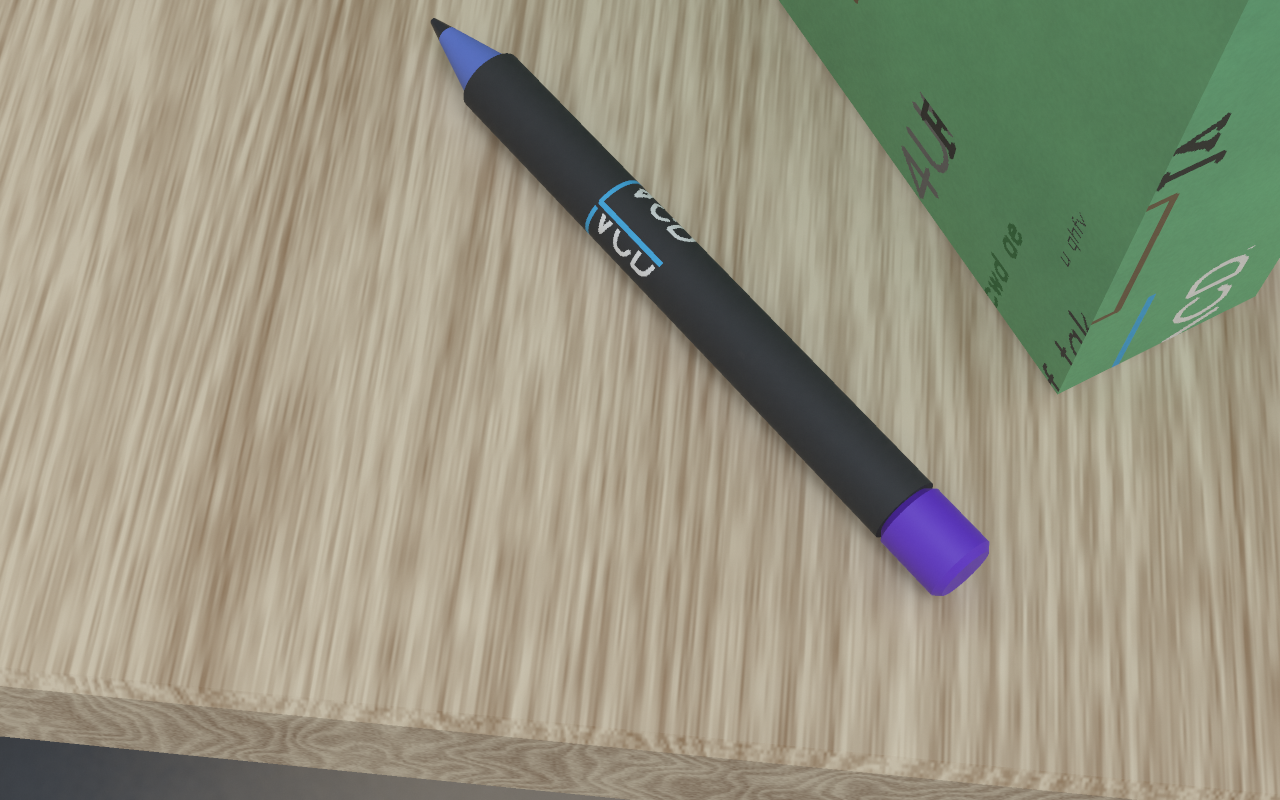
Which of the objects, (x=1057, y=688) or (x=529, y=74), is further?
(x=529, y=74)

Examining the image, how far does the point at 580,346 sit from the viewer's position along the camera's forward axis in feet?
0.862

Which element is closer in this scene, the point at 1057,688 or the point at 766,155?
the point at 1057,688

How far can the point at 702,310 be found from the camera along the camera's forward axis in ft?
0.835

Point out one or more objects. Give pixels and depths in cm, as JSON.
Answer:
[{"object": "pen", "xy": [720, 318], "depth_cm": 25.4}]

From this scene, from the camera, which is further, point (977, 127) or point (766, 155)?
point (766, 155)

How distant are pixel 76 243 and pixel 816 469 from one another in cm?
11.4

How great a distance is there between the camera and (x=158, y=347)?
26.2cm

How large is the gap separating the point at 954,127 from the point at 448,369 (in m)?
0.079

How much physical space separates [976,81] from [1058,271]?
28 millimetres

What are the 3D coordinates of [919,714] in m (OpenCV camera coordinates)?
(0.037, 0.041, 0.239)

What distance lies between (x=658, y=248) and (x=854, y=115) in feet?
0.146

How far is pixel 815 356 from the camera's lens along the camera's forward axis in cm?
26.3

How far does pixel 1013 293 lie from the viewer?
0.848 ft

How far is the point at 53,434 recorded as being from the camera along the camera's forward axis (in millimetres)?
255

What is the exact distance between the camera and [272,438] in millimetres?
255

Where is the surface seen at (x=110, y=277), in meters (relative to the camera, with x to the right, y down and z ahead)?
(-0.077, -0.018, 0.267)

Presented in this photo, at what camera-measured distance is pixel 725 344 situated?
253mm
